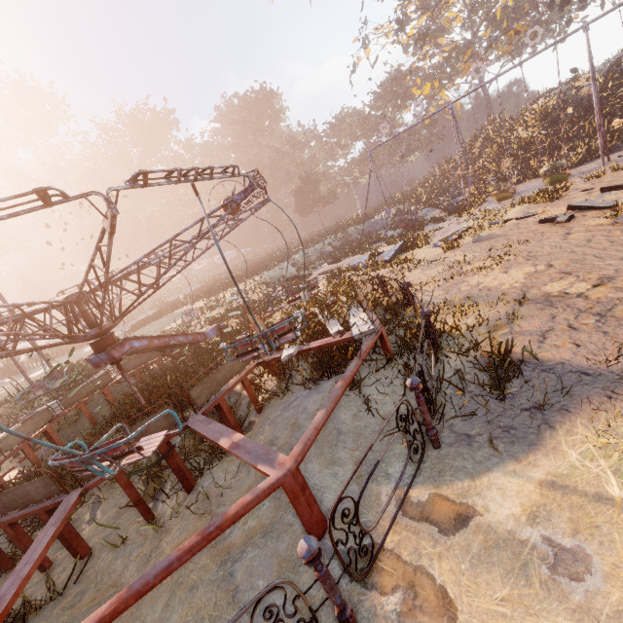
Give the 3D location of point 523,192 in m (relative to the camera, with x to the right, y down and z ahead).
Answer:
(12.64, -7.12, 18.59)

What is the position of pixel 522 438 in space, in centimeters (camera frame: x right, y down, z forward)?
(228, 137, 337)

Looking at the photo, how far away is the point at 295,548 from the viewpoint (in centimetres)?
333

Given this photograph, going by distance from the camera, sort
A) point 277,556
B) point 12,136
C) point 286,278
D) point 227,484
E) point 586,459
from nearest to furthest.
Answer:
point 586,459 → point 277,556 → point 227,484 → point 286,278 → point 12,136

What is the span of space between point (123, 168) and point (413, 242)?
6564 cm

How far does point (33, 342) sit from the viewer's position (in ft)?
46.9

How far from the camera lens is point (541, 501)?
2.76m

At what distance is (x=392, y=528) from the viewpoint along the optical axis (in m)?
3.12

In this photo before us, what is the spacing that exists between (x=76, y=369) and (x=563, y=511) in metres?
11.0

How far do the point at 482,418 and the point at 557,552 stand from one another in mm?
1553

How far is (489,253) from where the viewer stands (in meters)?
8.96

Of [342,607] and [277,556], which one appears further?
[277,556]

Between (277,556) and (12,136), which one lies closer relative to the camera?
(277,556)

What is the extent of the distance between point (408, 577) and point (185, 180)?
494 centimetres

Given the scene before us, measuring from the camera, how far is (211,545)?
153 inches

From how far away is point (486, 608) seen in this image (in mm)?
2305

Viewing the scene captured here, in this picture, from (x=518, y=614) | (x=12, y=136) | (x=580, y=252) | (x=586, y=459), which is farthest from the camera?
(x=12, y=136)

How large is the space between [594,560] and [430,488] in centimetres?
133

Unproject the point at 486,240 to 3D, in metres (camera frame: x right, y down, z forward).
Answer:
(6.45, -2.61, 11.50)

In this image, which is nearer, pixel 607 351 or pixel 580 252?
pixel 607 351

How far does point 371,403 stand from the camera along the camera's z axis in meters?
4.92

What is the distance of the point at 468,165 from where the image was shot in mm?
31094

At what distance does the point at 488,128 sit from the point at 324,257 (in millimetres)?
21745
